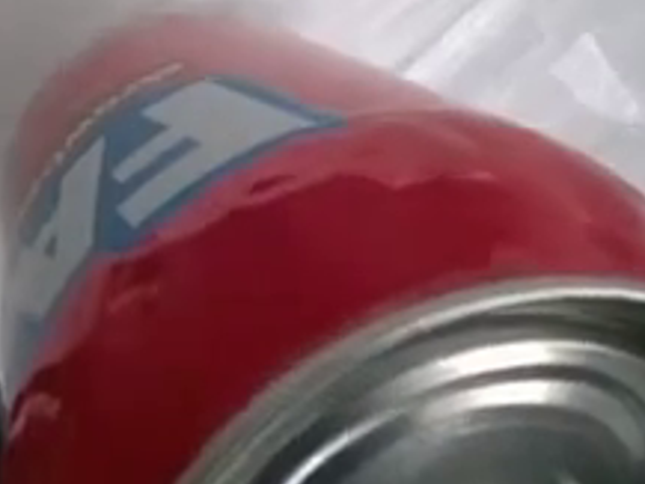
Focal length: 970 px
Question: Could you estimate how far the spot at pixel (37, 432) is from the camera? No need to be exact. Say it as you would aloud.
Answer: seven centimetres

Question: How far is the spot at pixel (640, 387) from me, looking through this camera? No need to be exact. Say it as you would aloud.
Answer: six centimetres

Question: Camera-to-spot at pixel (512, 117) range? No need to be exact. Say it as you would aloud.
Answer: nineteen centimetres

